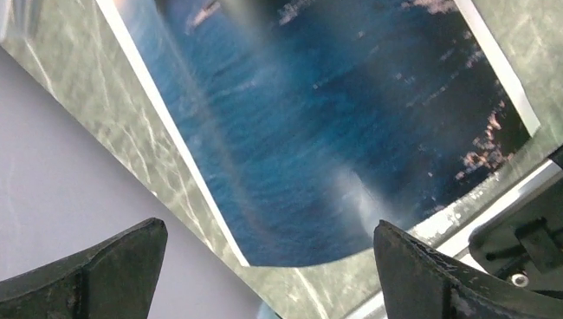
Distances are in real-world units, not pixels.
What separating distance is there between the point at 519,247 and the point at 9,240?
0.361 metres

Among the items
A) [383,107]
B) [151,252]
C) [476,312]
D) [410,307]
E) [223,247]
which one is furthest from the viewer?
[223,247]

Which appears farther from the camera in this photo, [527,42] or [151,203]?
[151,203]

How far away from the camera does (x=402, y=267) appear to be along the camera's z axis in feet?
0.362

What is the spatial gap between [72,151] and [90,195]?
52 mm

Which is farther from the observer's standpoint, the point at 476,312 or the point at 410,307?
the point at 410,307

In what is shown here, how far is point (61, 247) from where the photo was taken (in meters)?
0.286

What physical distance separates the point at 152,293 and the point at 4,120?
0.297m

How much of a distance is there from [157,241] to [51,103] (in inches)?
12.29

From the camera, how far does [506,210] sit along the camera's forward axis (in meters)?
0.252

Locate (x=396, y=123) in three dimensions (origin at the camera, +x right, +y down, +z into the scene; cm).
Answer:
(7.0, -2.2, 22.8)

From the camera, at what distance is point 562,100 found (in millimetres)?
232

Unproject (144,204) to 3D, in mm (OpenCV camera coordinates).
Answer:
(-132, 43, 359)

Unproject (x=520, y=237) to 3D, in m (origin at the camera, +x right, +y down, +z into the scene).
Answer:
(0.165, 0.054, 0.252)

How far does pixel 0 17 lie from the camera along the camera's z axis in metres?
0.313

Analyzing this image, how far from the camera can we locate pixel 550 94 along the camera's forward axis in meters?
0.233

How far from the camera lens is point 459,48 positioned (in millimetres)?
222

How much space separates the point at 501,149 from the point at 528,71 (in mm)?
51

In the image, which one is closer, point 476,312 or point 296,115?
point 476,312

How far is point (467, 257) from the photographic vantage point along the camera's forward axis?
0.268m

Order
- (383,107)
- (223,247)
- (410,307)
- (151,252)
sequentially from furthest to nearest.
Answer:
(223,247) → (383,107) → (151,252) → (410,307)

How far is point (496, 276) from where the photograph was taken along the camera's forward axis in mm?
257

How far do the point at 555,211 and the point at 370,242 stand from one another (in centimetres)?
12.2
